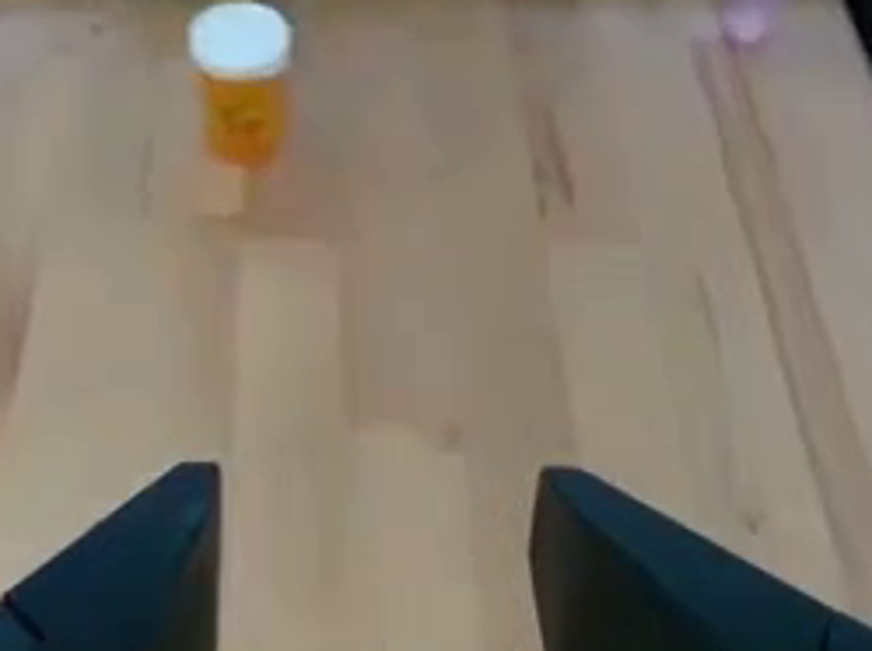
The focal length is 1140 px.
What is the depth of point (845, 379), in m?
0.486
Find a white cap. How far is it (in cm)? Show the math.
Location: (243, 36)
Edges: (190, 40), (288, 40)
Span in pixels = 288 - 190 = 98 px
Physical span ≈ 4.4 cm
Distance = focal length · physical span / span in pixels = 1140 · 4.4 / 98 = 51.2 cm
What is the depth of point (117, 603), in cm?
7.6
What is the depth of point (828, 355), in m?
0.493
